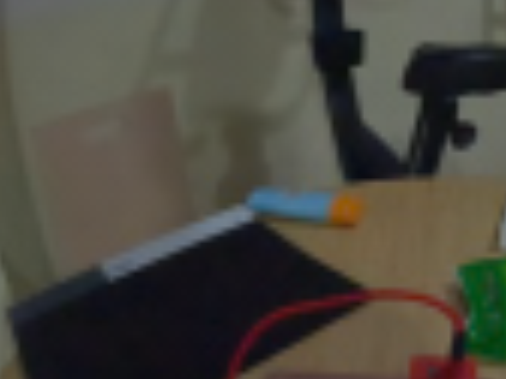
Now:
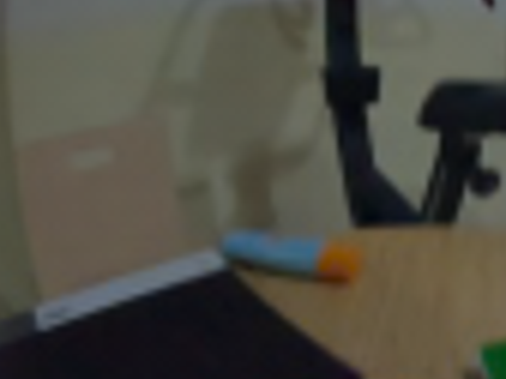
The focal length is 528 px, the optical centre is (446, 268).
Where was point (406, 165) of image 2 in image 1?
[391, 118]
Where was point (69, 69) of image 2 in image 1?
[66, 48]
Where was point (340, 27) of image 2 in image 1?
out of view
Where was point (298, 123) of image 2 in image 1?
[287, 83]
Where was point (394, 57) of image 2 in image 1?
[375, 17]
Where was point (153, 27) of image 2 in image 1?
[145, 2]
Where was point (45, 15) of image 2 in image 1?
out of view
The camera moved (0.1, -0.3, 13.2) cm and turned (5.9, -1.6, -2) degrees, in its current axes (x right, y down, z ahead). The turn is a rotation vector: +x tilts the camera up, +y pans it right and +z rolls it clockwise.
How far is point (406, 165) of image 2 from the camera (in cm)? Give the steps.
In image 1: (391, 118)
Lens distortion: too large to triangulate
Estimated depth ≈ 206.5 cm
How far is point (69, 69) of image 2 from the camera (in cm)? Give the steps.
In image 1: (66, 48)
Lens distortion: too large to triangulate
Estimated depth ≈ 126.8 cm
